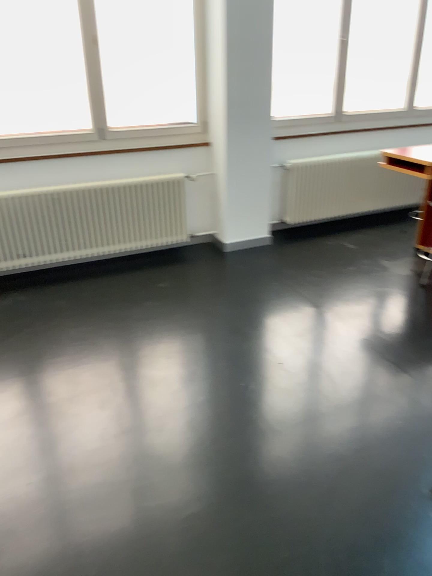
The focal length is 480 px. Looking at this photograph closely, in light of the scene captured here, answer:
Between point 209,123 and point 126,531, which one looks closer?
point 126,531

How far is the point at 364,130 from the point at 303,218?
1.08 meters

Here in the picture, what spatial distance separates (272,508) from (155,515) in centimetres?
44

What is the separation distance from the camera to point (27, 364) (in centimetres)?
272

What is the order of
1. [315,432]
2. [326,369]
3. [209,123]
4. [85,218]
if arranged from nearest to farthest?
[315,432] < [326,369] < [85,218] < [209,123]

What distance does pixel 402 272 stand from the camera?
3.84m

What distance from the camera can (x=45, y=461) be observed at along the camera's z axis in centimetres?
205

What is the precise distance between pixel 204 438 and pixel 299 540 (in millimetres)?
618

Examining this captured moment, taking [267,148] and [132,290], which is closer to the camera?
[132,290]

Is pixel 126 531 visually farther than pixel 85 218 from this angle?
No

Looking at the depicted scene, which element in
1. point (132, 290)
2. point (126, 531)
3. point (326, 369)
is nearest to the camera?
point (126, 531)

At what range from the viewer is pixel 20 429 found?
2229 mm

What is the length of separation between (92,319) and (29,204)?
1125 mm

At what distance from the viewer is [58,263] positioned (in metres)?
3.92

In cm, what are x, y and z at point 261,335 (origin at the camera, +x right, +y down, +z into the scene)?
(29, 33, 297)

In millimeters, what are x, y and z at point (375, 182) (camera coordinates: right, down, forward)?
(1617, -1001, 4812)

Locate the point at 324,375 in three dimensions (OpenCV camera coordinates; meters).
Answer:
(0.59, 0.51, 2.58)

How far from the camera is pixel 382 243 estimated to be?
4.46 m

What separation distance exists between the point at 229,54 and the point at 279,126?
96 cm

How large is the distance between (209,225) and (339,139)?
5.11ft

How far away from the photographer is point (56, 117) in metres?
3.75

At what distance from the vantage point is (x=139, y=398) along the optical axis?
243 cm

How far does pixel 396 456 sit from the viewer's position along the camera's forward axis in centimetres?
204
